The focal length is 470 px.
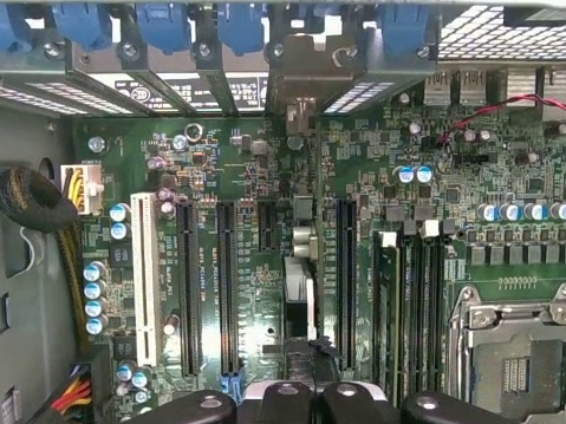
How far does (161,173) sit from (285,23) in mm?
130

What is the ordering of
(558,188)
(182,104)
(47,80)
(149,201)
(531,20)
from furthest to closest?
(558,188) > (149,201) > (182,104) > (47,80) > (531,20)

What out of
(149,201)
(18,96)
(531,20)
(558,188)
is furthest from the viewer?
(558,188)

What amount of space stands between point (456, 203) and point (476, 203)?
1.1 cm

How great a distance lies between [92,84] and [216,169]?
0.097 metres

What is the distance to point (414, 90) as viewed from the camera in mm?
230

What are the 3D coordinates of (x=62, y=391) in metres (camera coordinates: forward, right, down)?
(0.206, -0.098, 0.080)

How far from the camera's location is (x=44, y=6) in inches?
4.64

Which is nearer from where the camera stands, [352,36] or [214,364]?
[352,36]

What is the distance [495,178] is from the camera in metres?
0.245

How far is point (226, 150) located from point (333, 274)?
8.5 cm

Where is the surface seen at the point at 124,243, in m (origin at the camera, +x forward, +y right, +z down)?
(0.234, -0.080, 0.016)

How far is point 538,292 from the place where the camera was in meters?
0.251

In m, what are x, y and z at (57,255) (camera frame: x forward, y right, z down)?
(0.225, -0.109, 0.021)

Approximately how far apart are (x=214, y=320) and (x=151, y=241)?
53 millimetres

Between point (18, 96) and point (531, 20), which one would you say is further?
point (18, 96)

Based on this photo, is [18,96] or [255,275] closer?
[18,96]

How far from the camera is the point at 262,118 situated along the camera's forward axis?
0.777 feet

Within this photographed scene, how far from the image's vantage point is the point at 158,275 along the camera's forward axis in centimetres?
23.8

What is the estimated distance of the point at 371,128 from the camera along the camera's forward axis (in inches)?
9.43

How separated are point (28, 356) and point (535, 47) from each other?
24.5 cm

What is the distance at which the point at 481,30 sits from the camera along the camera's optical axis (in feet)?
0.510

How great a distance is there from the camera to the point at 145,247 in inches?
8.99
